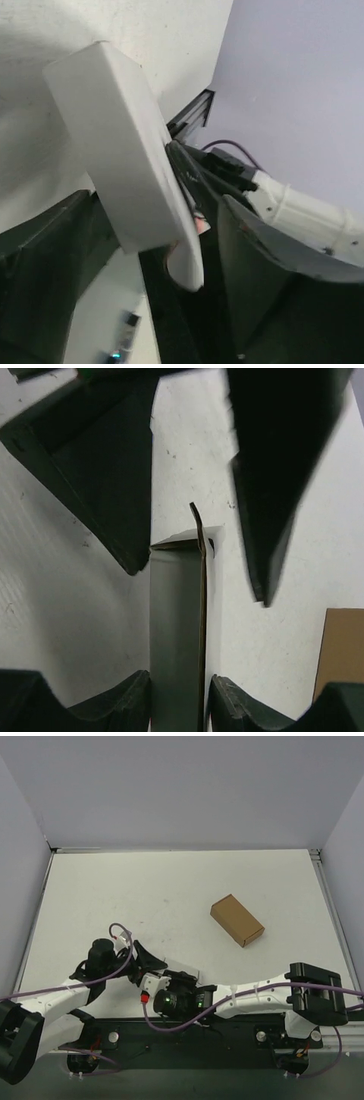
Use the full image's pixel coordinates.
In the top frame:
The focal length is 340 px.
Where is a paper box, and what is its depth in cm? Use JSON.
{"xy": [116, 140], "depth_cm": 13.5}
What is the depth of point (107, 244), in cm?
43.1
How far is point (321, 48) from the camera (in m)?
0.70
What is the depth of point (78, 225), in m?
0.13
